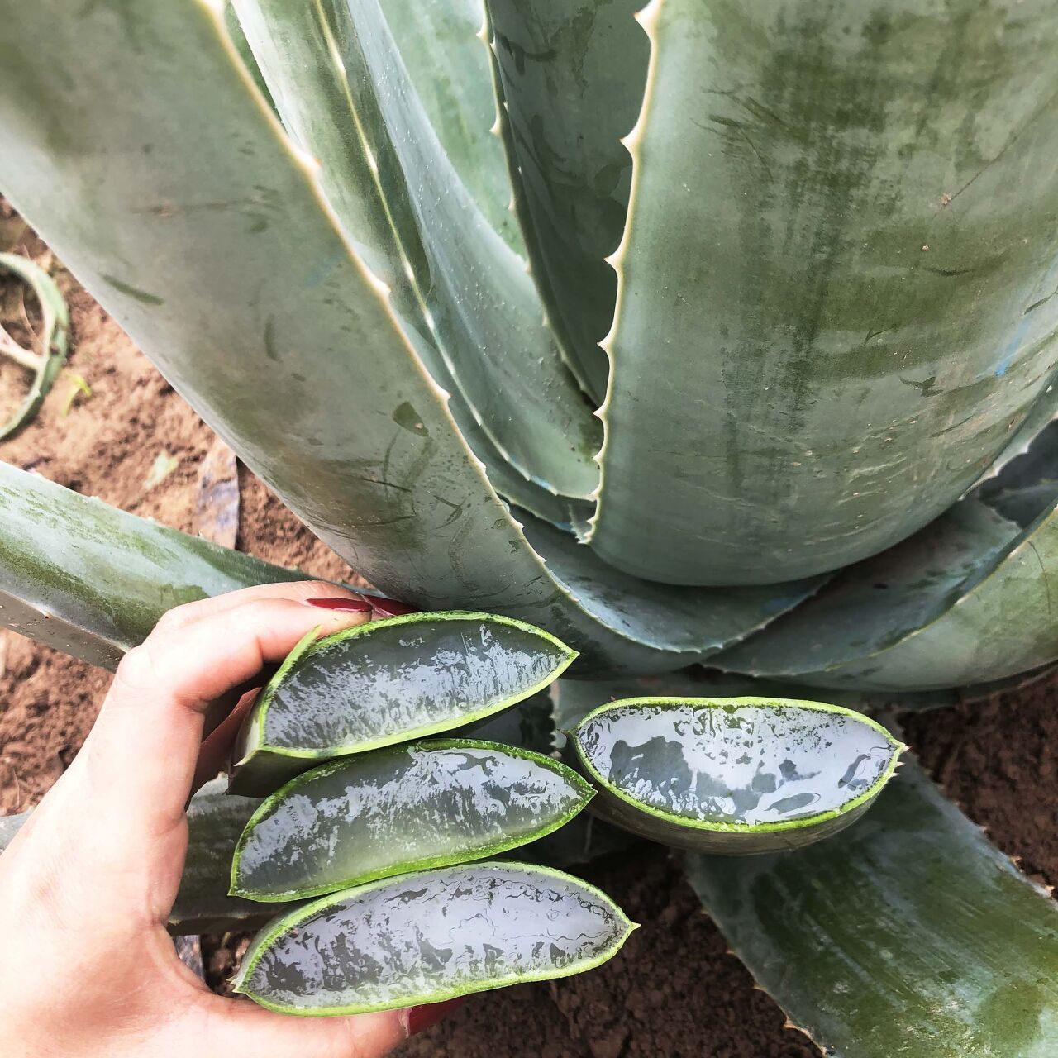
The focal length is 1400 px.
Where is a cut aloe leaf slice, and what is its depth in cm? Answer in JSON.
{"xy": [431, 939], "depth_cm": 31.9}
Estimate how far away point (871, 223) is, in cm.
28.7
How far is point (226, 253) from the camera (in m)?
0.267
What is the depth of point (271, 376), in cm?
29.0
